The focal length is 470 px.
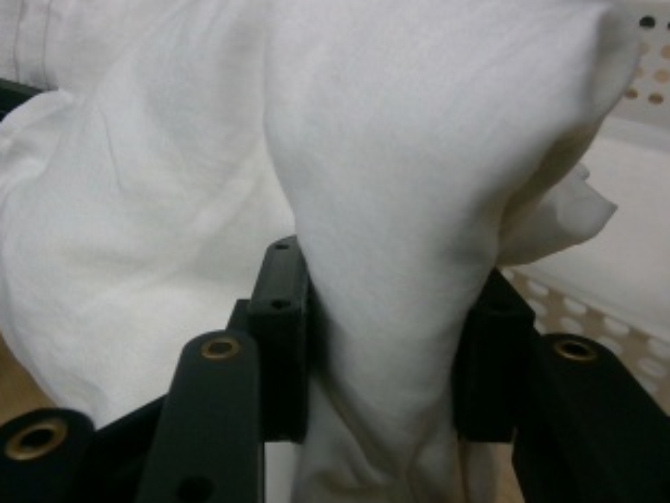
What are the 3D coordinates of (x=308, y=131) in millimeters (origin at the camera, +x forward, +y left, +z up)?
(76, 4, 19)

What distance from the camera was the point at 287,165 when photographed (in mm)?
82

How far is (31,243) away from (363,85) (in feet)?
0.344

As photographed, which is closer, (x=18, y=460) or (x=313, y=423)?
(x=18, y=460)

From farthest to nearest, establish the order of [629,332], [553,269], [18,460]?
[553,269], [629,332], [18,460]

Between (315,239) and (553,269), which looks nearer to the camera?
(315,239)

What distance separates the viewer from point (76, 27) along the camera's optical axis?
16.5cm

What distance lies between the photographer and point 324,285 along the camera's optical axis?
0.083 metres

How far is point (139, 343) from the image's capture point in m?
0.102

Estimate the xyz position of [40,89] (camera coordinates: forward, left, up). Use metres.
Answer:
(0.172, 0.110, 0.060)

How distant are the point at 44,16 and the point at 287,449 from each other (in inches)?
7.02

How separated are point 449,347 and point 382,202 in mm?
27

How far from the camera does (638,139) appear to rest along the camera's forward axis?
316 millimetres

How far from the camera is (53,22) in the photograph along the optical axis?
0.168m

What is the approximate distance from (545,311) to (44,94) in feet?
0.698

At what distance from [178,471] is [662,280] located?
0.904 feet

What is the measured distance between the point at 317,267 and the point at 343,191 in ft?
0.051

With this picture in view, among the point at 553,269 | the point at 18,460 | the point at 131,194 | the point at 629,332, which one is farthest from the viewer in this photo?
the point at 553,269

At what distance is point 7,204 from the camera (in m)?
0.149

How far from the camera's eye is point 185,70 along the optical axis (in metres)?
0.100

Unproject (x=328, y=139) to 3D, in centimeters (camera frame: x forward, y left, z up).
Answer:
(7.4, 0.1, 1.8)

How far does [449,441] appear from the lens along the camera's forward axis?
8.5cm

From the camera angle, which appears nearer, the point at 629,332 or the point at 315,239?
the point at 315,239
